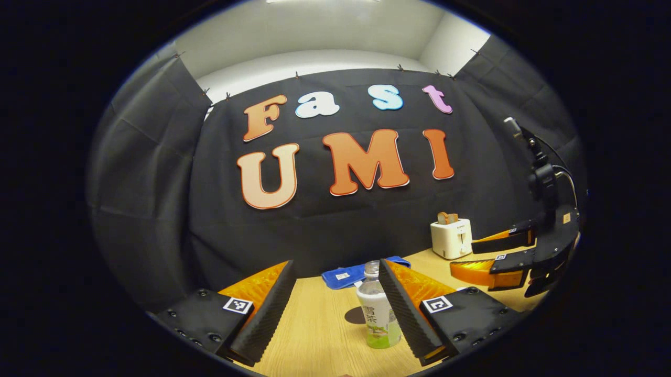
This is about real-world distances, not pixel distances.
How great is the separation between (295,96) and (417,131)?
2.269 feet

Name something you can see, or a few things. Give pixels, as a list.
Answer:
- water bottle [378,314]

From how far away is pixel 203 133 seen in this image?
0.75 metres

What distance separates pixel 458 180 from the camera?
0.67 metres

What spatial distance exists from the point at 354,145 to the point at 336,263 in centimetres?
57.1

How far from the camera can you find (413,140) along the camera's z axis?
72.3 centimetres

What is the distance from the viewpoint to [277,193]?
65.1 centimetres

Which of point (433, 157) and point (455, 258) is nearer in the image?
point (455, 258)

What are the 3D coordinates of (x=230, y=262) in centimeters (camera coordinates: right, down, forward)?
(-47.7, 36.6, 59.1)

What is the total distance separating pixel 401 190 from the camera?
2.270 feet

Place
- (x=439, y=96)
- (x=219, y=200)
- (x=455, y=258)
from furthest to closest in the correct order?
(x=439, y=96) → (x=219, y=200) → (x=455, y=258)

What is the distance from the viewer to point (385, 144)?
27.57 inches

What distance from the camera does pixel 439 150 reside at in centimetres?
71.2

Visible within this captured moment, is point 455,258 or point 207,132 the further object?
point 207,132

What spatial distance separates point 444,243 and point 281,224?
0.65 metres

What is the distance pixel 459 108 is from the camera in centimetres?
67.2

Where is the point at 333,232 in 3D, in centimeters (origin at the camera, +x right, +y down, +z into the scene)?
(-0.6, 18.2, 64.9)

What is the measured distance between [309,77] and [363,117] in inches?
20.32
